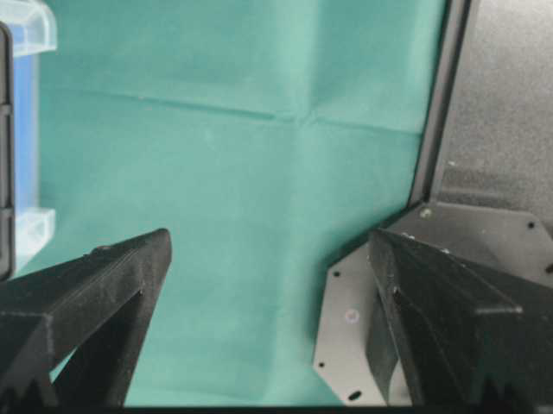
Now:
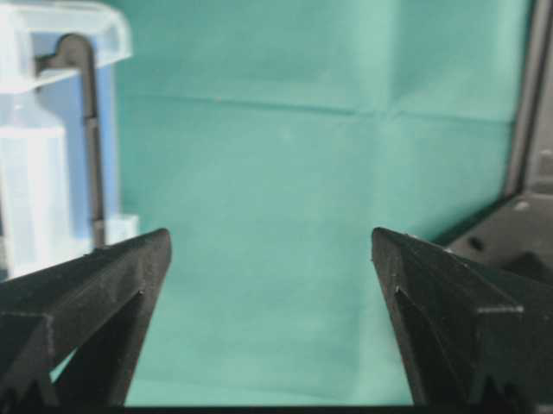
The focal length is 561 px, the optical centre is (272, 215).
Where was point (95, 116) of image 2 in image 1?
[8, 103]
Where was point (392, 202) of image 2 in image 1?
[308, 205]
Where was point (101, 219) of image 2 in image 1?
[11, 209]
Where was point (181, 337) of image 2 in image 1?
hidden
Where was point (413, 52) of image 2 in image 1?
[331, 62]
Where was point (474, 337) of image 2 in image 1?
on the gripper
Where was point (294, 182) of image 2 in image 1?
[214, 182]
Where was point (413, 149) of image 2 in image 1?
[329, 155]
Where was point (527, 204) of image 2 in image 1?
[430, 212]
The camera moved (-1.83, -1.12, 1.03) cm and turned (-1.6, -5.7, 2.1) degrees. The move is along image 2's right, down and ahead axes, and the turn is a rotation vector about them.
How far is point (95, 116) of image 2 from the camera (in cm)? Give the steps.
Match in image 1: (8, 103)
Lens distortion: small
Without the rotation = (8, 103) rotated by (1.6, 5.7, -2.1) degrees = (68, 100)
Shift in x = 68 − 95 = -27 px
Pixels from centre = 68 − 272 = -204 px
Depth = (focal length × move right − pixels from centre × move ahead) ÷ shift = (561 × (-1.83) − (-204) × 1.03) ÷ (-27) = (-1026.63 − (-210.12)) ÷ (-27) = -816.51 ÷ (-27) = 30.2 cm
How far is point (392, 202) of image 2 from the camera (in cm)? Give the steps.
Match in image 1: (308, 205)
Lens distortion: small
Without the rotation = (308, 205) rotated by (1.6, 5.7, -2.1) degrees = (364, 187)
Shift in x = 364 − 392 = -28 px
Pixels from centre = 364 − 272 = 92 px
Depth = (focal length × move right − pixels from centre × move ahead) ÷ shift = (561 × (-1.83) − 92 × 1.03) ÷ (-28) = (-1026.63 − 94.76) ÷ (-28) = -1121.39 ÷ (-28) = 40.0 cm
